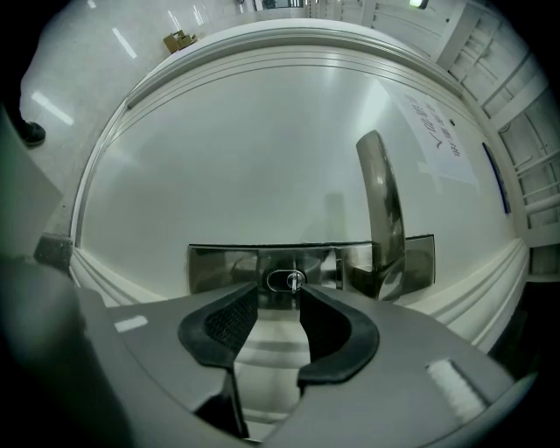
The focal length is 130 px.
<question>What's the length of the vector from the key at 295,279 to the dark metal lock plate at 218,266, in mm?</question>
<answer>86 millimeters</answer>
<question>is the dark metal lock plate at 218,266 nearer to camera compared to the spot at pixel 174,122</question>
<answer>yep</answer>
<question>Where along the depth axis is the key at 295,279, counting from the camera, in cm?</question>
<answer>12.6 centimeters</answer>
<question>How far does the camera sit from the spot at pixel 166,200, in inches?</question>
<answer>6.7 inches</answer>
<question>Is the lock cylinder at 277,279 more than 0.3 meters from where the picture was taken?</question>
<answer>nope</answer>
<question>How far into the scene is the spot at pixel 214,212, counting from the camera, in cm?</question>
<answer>15.6 centimeters</answer>
